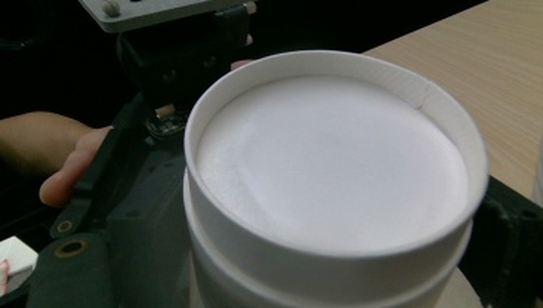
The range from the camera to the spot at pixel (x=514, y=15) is 405 mm.
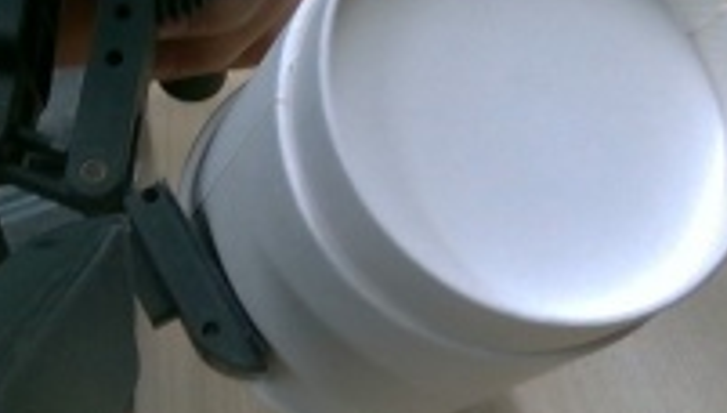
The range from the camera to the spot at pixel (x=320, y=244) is 94 mm.
